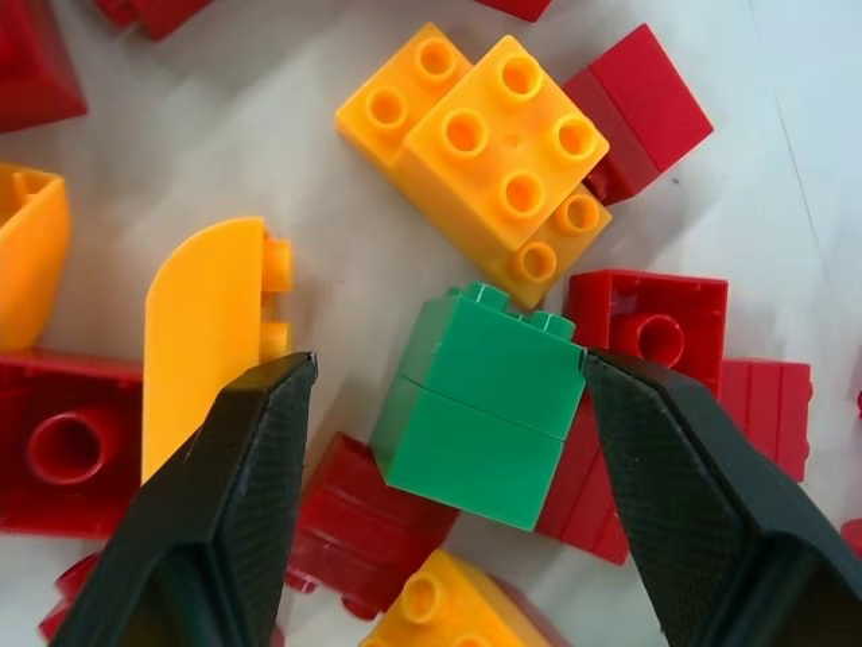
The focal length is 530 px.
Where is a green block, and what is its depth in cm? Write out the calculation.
Location: (509, 364)
Edge pixels: (479, 408), (516, 314)
Apparent span = sqrt((516 - 479)**2 + (408 - 314)**2) = 101 px
Actual span ~ 2.0 cm
Depth = focal length * actual span / apparent span = 530 * 2.0 / 101 = 10.5 cm
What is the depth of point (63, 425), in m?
0.09
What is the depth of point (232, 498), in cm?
6.1
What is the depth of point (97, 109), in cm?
10.4
